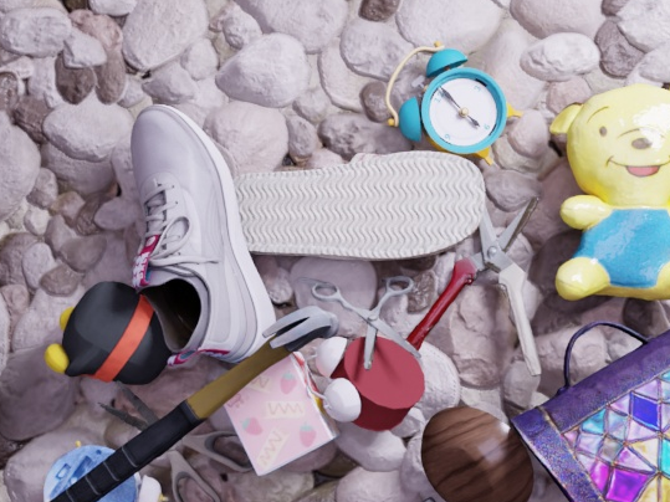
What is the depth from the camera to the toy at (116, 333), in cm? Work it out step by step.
Opposite edges: (44, 351), (172, 351)
True span across the line of sight ~ 12.2 cm
Span in the image = 172 - 44 = 128 px
Focal length ~ 1140 px
Distance from the camera = focal length * true span / span in the image = 1140 * 12.2 / 128 = 108.7 cm
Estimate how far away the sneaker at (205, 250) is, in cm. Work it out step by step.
Opposite edges: (148, 106), (230, 362)
True span across the line of sight ~ 25.3 cm
Span in the image = sqrt((230 - 148)**2 + (362 - 106)**2) = 269 px
Distance from the camera = focal length * true span / span in the image = 1140 * 25.3 / 269 = 107.2 cm
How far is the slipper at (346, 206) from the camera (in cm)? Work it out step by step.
Opposite edges: (241, 221), (486, 198)
True span across the line of sight ~ 24.0 cm
Span in the image = sqrt((486 - 241)**2 + (221 - 198)**2) = 246 px
Distance from the camera = focal length * true span / span in the image = 1140 * 24.0 / 246 = 111.2 cm
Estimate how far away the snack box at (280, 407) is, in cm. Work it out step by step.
Opposite edges: (264, 371), (305, 455)
True span across the line of sight ~ 8.9 cm
Span in the image = sqrt((305 - 264)**2 + (455 - 371)**2) = 93 px
Distance from the camera = focal length * true span / span in the image = 1140 * 8.9 / 93 = 109.1 cm
